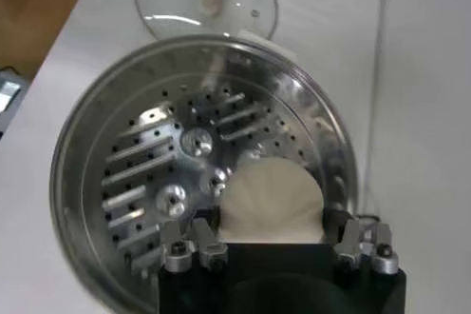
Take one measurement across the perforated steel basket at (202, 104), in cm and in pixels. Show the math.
Real span: about 28.9 cm
Edges: (56, 226), (321, 92)
Span in the image = sqrt((321 - 56)^2 + (226 - 92)^2) = 297 px
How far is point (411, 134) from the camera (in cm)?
50.7
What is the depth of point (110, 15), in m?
0.566
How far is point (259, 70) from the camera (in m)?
0.387
